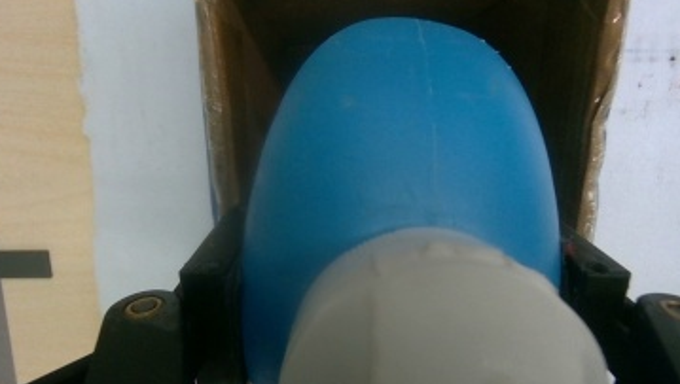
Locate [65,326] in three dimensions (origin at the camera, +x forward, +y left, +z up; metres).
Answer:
(0.309, 0.209, -0.102)

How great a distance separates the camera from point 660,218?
27.8 cm

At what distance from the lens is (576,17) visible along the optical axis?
0.352 feet

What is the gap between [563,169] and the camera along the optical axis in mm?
108

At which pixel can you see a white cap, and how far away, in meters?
(444, 343), 0.047 meters

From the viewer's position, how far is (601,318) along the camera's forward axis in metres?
0.073

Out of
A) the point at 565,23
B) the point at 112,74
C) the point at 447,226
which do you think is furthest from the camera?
the point at 112,74

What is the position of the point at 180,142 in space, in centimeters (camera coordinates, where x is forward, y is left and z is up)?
(27.3, 10.5, 3.3)

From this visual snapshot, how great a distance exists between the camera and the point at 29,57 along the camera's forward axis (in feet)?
0.904

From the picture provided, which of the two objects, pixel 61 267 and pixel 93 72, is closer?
pixel 93 72

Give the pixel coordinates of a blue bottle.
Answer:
(406, 144)

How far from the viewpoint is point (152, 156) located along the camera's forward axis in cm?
27.5

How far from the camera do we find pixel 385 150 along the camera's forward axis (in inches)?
2.60

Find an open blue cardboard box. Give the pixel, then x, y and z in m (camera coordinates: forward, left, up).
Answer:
(224, 114), at (0.102, 0.029, 0.019)

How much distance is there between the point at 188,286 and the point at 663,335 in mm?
76

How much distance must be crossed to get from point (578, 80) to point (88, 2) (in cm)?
28.4

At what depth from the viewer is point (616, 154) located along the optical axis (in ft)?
0.886

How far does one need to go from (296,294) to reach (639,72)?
29.4 cm

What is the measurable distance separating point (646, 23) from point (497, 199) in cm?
27.4

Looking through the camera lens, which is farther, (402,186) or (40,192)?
(40,192)
